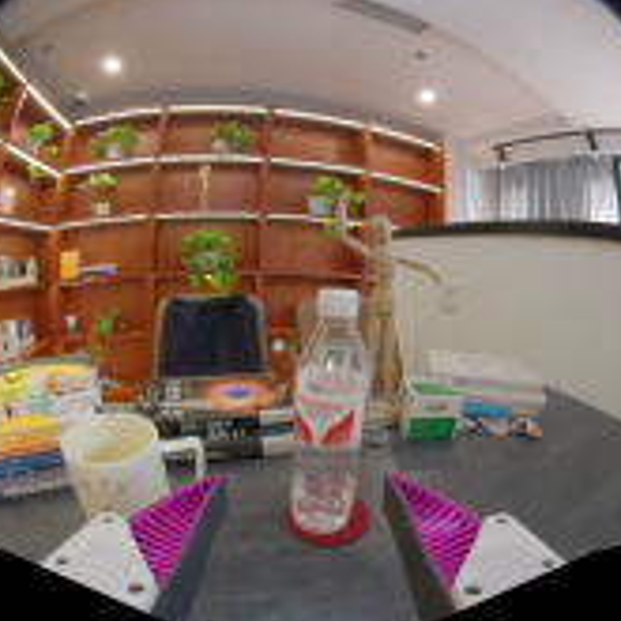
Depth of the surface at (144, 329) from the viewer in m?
2.35 metres.

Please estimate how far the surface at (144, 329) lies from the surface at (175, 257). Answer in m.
0.61 metres.

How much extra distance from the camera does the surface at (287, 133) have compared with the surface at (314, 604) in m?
2.20 metres.

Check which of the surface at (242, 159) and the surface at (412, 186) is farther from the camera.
The surface at (412, 186).

